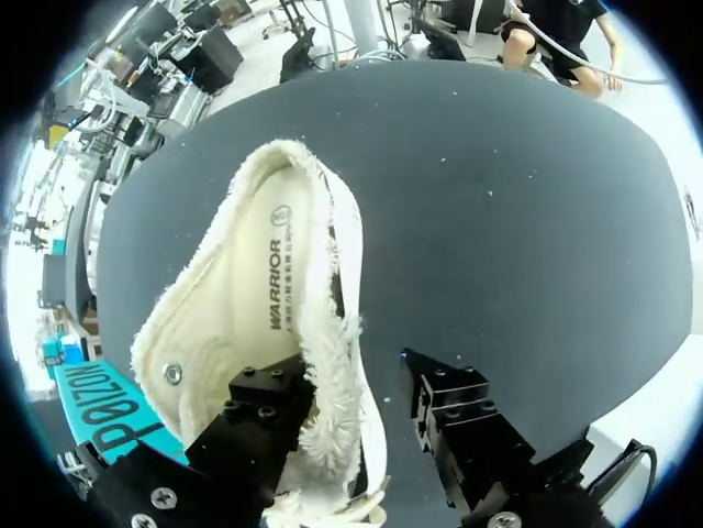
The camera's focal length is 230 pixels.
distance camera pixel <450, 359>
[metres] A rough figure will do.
0.13 m or so.
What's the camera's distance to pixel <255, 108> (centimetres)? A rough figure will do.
Estimated at 18 cm.
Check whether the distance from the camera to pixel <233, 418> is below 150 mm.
yes
